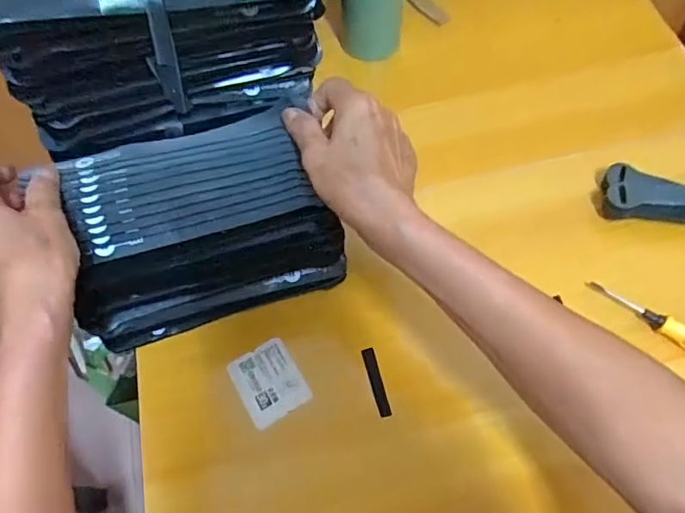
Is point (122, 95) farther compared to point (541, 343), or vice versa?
point (122, 95)

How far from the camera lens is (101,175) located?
1.183ft

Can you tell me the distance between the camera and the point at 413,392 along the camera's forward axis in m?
0.502

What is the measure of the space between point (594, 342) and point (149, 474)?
12.62 inches

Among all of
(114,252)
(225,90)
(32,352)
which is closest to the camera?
(32,352)

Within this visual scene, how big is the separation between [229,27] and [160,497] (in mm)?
337

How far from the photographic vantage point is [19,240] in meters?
0.276

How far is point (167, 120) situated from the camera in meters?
0.399

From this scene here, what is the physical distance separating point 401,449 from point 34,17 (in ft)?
1.433

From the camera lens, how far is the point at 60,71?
34.3 cm

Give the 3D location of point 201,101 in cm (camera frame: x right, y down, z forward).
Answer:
(-10.4, -11.5, 39.4)

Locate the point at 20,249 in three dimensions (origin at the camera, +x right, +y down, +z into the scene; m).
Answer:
(-0.165, -0.004, 0.272)

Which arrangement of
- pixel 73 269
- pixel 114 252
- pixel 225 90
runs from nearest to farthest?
pixel 73 269 < pixel 114 252 < pixel 225 90

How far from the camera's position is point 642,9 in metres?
0.586

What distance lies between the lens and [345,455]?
0.502 m

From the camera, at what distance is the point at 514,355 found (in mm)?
286

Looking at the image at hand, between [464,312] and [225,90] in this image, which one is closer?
[464,312]

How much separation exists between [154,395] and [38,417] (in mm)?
164

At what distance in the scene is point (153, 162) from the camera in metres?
0.367

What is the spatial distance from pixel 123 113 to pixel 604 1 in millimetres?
535

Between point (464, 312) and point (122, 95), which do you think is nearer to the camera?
point (464, 312)

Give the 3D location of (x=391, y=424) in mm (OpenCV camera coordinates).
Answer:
(46, 159, 503)

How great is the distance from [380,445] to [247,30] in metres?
0.370
